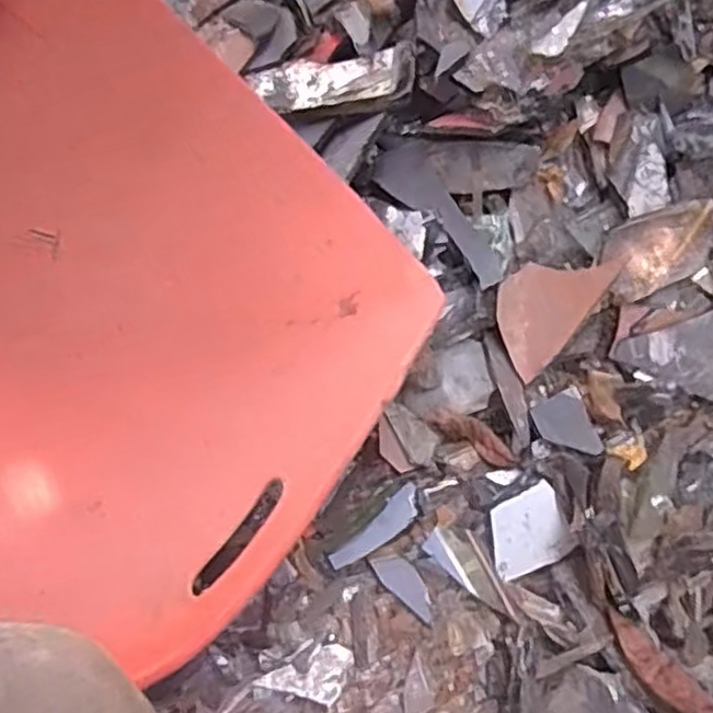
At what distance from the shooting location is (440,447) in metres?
0.626

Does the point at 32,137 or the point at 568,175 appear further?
the point at 568,175

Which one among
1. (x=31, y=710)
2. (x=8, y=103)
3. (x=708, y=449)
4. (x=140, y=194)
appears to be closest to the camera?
(x=31, y=710)

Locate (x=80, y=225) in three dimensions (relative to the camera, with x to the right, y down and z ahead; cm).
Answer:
(-18.8, -8.9, 49.6)

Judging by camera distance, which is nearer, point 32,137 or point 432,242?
point 32,137

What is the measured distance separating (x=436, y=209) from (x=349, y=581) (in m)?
0.308

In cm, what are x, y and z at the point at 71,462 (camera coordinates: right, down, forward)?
(-20.6, 7.6, 53.9)

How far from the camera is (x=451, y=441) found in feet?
2.070

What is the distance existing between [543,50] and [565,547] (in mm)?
377

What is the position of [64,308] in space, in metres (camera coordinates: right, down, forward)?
(-0.208, -0.034, 0.522)

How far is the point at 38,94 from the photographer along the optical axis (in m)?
0.441

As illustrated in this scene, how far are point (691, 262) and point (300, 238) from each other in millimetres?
314

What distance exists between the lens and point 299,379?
0.500 metres

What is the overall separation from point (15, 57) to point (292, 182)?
18.2 cm

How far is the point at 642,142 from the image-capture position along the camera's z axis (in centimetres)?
59.9

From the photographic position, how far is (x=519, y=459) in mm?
615

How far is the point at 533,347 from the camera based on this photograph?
1.995 ft

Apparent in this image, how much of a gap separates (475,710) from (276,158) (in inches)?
16.64

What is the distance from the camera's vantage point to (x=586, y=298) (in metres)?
0.594

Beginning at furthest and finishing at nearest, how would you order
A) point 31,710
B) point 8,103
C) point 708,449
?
1. point 708,449
2. point 8,103
3. point 31,710

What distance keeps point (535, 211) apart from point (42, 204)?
384 millimetres

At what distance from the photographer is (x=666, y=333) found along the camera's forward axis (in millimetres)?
593

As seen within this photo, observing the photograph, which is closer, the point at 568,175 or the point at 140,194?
the point at 140,194
